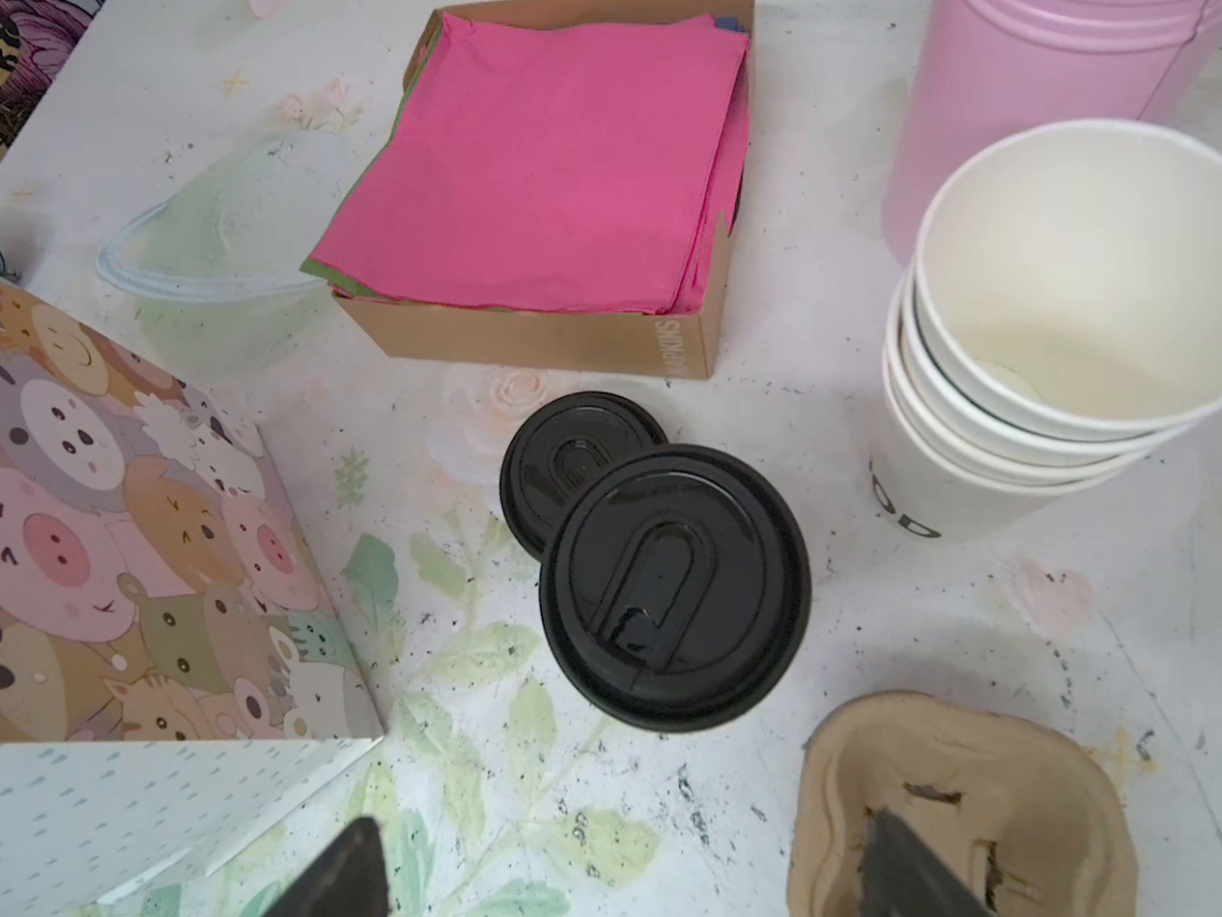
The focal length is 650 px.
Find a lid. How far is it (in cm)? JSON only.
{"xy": [676, 560], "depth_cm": 20.3}
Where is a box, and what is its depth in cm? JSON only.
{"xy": [612, 343], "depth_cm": 34.5}
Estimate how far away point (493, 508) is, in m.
0.36
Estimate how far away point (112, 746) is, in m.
0.19
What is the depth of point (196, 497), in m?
0.29
